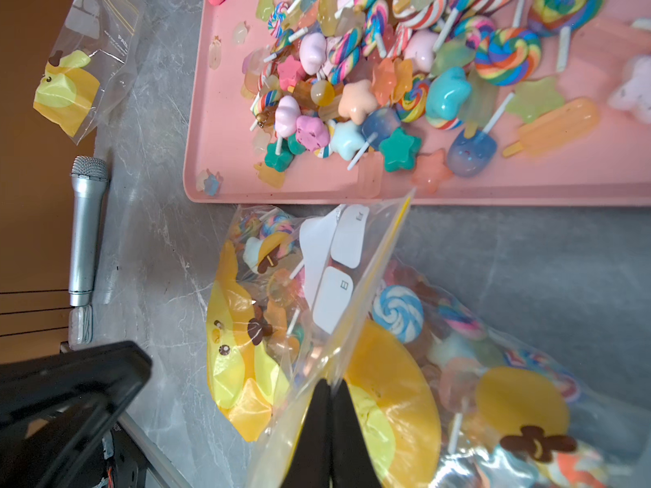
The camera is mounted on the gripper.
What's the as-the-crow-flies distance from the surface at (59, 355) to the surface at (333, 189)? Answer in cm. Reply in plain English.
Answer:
The distance of the surface at (59, 355) from the surface at (333, 189) is about 15.7 cm.
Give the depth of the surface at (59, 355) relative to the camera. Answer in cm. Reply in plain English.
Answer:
The distance from the camera to the surface at (59, 355) is 9.8 cm.
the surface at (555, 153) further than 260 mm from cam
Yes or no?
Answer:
No.
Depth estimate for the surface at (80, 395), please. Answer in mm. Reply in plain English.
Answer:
From the viewpoint of this photo, the surface at (80, 395) is 102 mm away.
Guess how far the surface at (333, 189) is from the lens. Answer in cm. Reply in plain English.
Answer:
The depth of the surface at (333, 189) is 19.6 cm.
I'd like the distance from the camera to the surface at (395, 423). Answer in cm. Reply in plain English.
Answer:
The surface at (395, 423) sits 12.3 cm from the camera.
